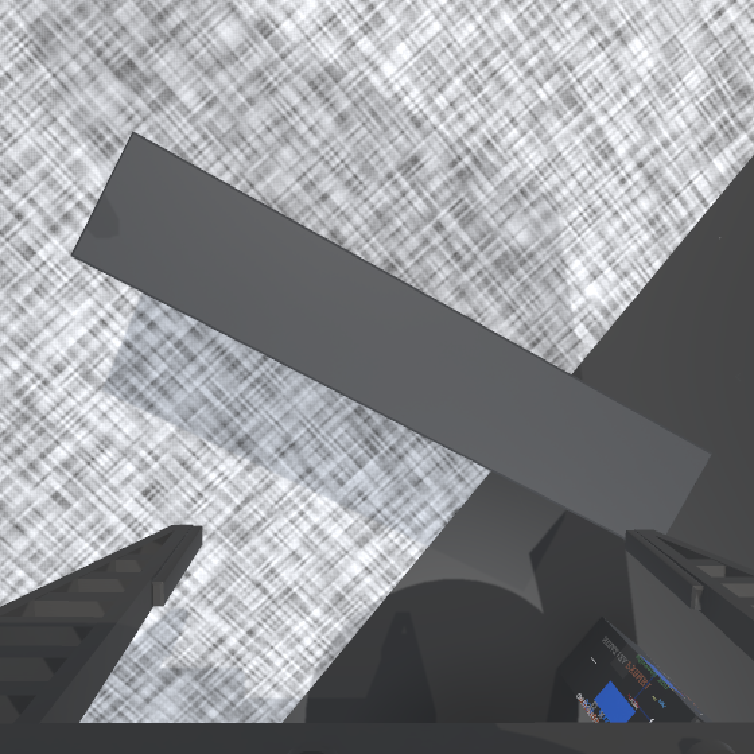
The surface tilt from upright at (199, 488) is 90 deg.
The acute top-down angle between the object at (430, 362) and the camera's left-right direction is 28 deg.
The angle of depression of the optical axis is 80 deg.
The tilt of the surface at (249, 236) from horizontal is 0 deg.
